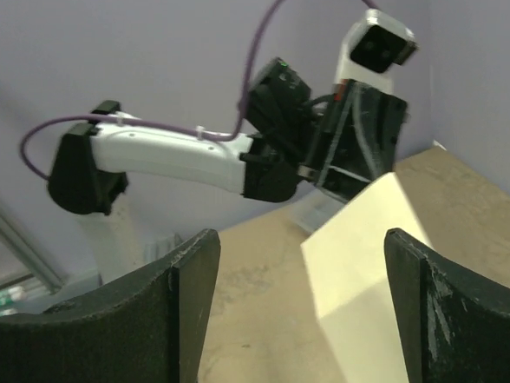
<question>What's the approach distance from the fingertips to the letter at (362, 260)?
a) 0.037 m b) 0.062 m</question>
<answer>b</answer>
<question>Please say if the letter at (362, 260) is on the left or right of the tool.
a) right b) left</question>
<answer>a</answer>
